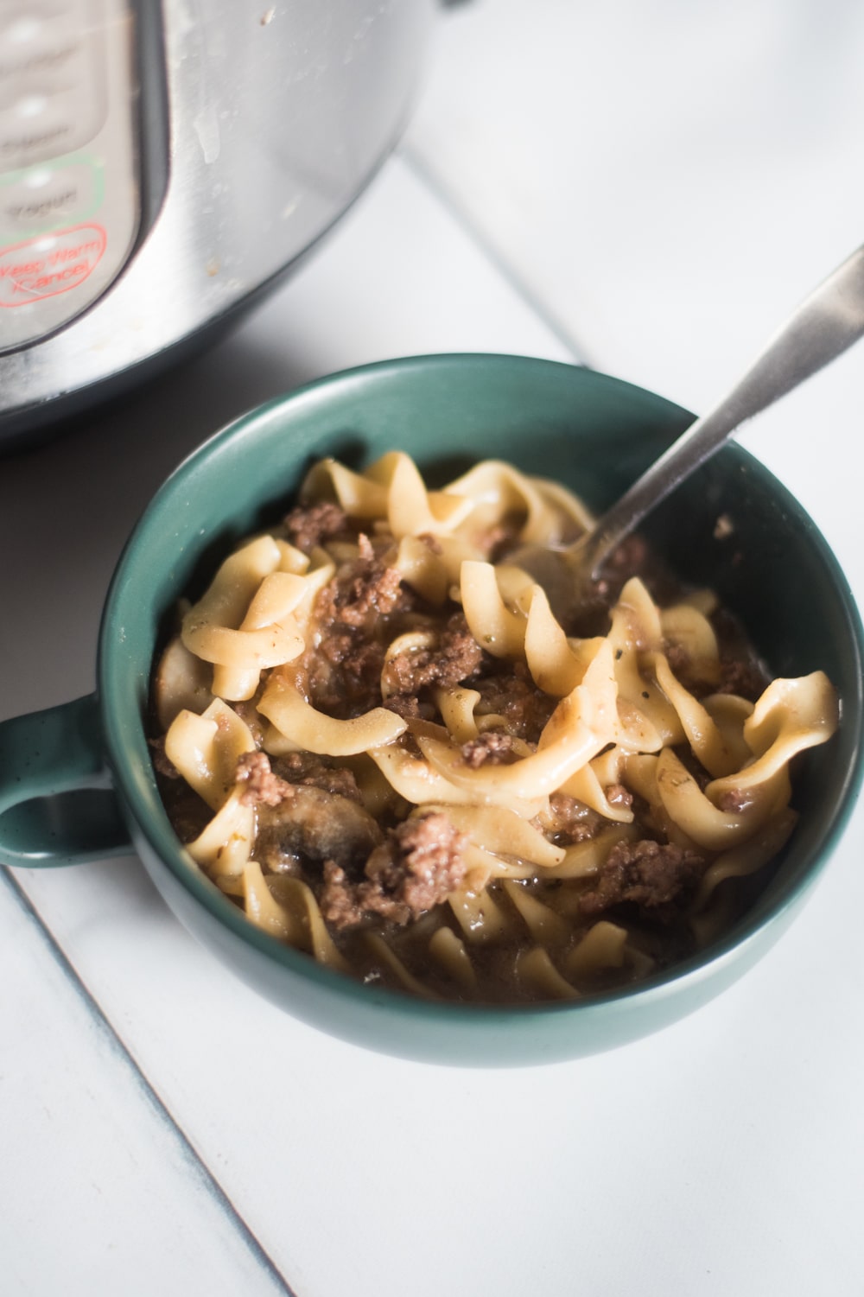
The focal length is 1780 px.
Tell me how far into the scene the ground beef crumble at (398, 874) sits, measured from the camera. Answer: The camera is 276 millimeters from the ground beef crumble at (398, 874).
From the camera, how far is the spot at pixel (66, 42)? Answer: Its depth is about 243 millimeters.
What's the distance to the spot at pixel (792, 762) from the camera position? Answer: 295 millimeters or so.
